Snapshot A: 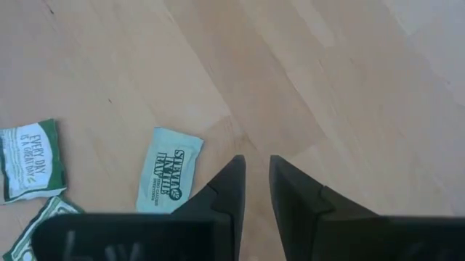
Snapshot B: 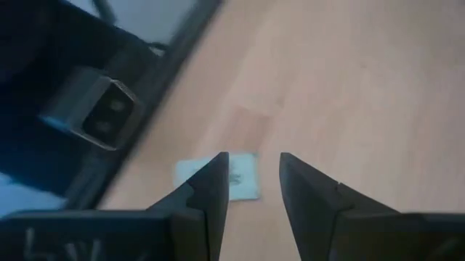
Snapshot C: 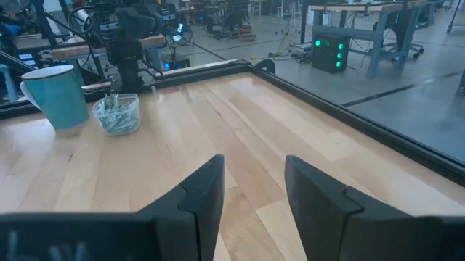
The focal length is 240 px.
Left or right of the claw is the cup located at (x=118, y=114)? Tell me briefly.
Left, judging by the image.
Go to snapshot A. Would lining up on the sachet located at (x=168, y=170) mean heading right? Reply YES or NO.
NO.
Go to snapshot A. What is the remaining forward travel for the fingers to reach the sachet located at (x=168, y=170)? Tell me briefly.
The sachet located at (x=168, y=170) is 4.3cm ahead.
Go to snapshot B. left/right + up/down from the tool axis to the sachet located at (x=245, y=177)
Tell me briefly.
About 0.1cm to the left and 3.7cm down.
